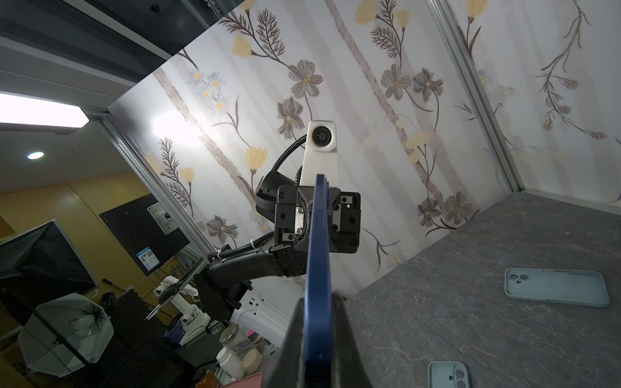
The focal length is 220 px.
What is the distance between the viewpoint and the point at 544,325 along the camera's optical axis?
1.377ft

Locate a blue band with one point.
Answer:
[317, 268]

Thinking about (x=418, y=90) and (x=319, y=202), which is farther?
(x=418, y=90)

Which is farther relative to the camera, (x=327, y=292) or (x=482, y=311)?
(x=482, y=311)

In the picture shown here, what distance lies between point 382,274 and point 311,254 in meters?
0.836

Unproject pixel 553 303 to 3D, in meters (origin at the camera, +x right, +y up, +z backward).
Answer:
(0.471, -0.222, -0.440)

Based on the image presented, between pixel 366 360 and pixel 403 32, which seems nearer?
pixel 366 360

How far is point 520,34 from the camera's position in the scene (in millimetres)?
536

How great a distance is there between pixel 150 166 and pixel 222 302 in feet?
1.753

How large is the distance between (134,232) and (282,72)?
704 mm

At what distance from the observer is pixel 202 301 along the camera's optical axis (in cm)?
43.8

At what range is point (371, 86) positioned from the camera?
0.715m

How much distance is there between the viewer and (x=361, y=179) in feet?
2.528

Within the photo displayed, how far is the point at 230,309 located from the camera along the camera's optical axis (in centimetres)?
45.6

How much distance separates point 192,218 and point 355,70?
0.717 m

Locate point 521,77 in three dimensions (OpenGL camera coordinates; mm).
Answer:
(542, 273, -587)

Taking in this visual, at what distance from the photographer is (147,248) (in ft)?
2.452

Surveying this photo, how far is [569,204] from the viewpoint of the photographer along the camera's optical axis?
59.7cm
